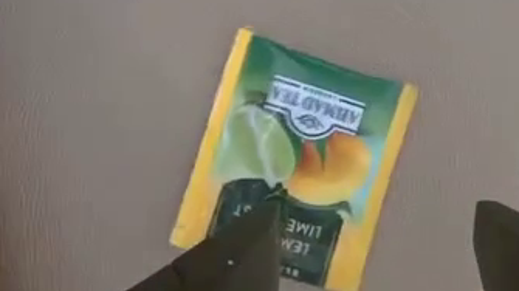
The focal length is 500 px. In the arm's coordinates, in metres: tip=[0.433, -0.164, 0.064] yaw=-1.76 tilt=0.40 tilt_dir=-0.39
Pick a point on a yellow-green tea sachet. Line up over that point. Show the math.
Yellow-green tea sachet: pixel (307, 123)
Spot straight below the gripper: (350, 194)
Error right in the image ≈ -0.015 m
Error up in the image ≈ 0.025 m
Image right, in the arm's axes = (cos(yaw), sin(yaw)) = (cos(-1.76), sin(-1.76)) = (-0.188, -0.982)
Image up, in the arm's axes = (-sin(yaw), cos(yaw)) = (0.982, -0.188)
Move = error right × image right + error up × image up = -0.015 × (-0.188, -0.982) + 0.025 × (0.982, -0.188) = (0.027, 0.010) m
Goal = tip + move = (0.433, -0.164) + (0.027, 0.010) = (0.460, -0.154) m
Length of the move = √(0.027² + 0.010²) = 0.029 m
Lined up before the move (within 0.02 m)? 0.029 ≥ 0.02, so no
